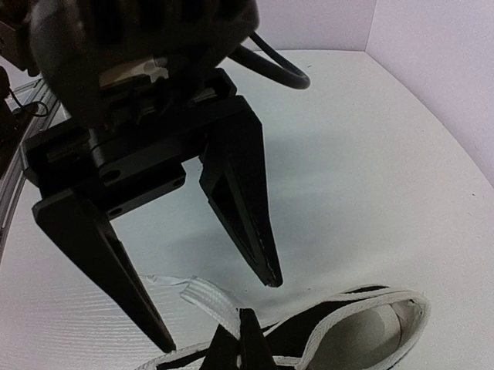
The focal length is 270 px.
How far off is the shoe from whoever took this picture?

~164 mm.

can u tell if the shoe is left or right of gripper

Right.

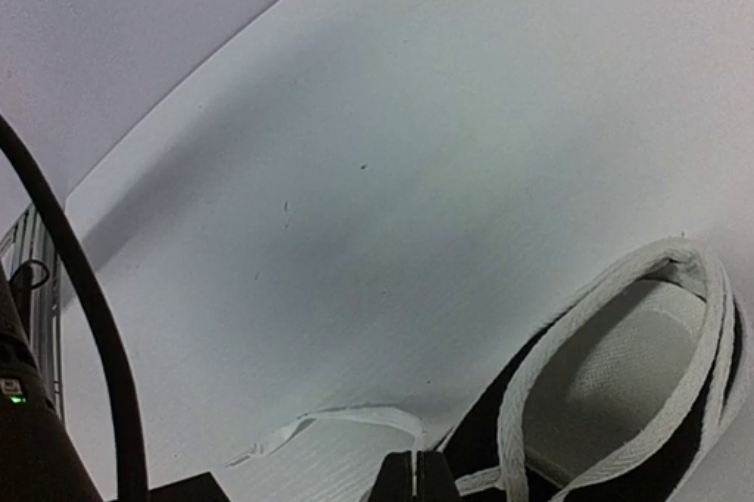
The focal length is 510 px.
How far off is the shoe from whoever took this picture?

~161 mm.

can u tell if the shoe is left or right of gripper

Right.

